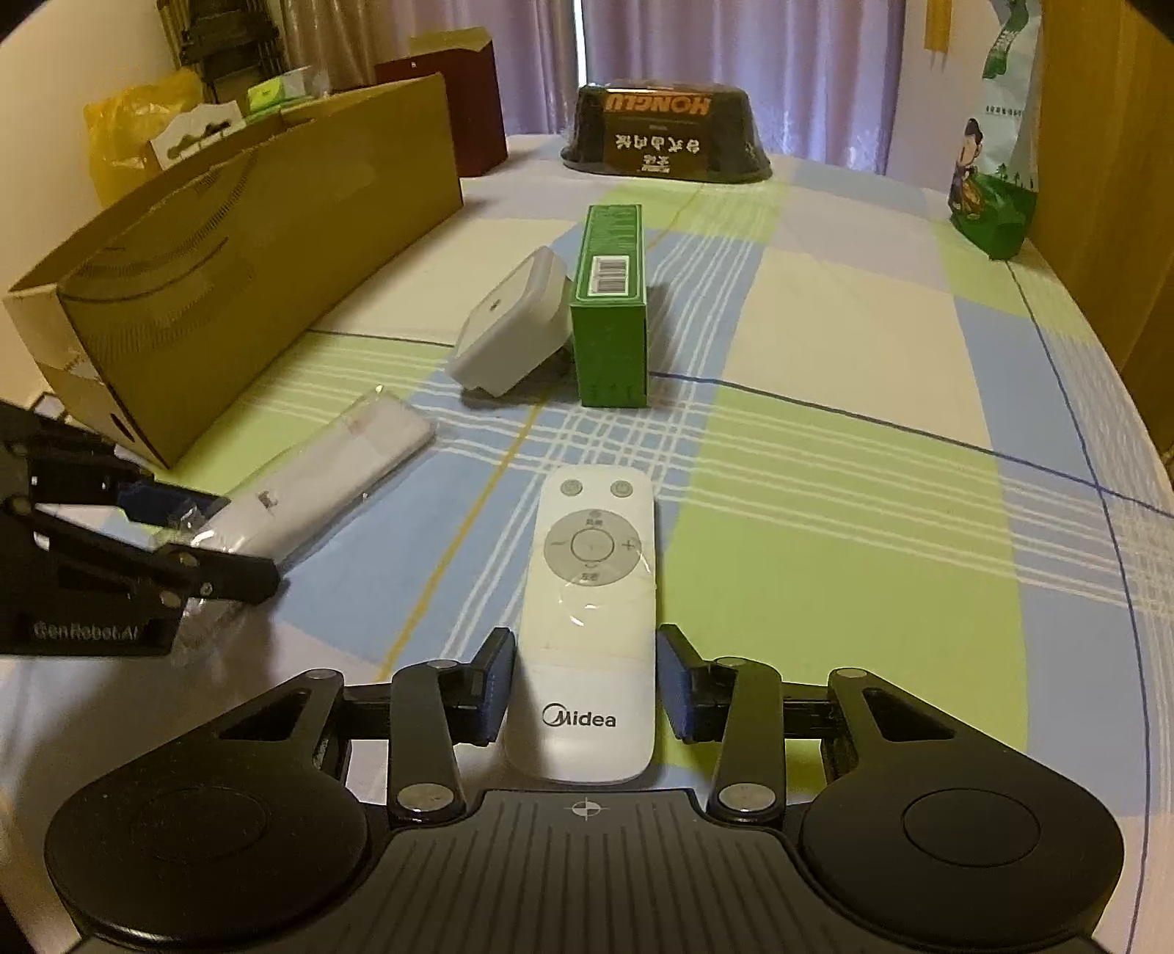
- I'm curious, is the green pack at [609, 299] wider than 6 cm? Reply YES or NO.
- NO.
- With the tall green snack bag at [996, 187] as the destination, does the white Midea remote travel closer to the camera or farther from the camera?
- Farther.
- With the tall green snack bag at [996, 187] as the destination, does the cardboard box at [156, 312] travel closer to the camera or farther from the camera?
- Farther.
- Compared with the tall green snack bag at [996, 187], which side is the cardboard box at [156, 312] on in the image, left or right?
- Left.
- The cardboard box at [156, 312] remains still. In the picture, must the white Midea remote travel down or up to get to it?
- Up.
- If the robot picked up the green pack, which way would it have to carry it in the image to reach the white Midea remote, down or up?
- Down.
- The tall green snack bag at [996, 187] stays put; if you carried the green pack there, would you move it right or left across the image?
- Right.
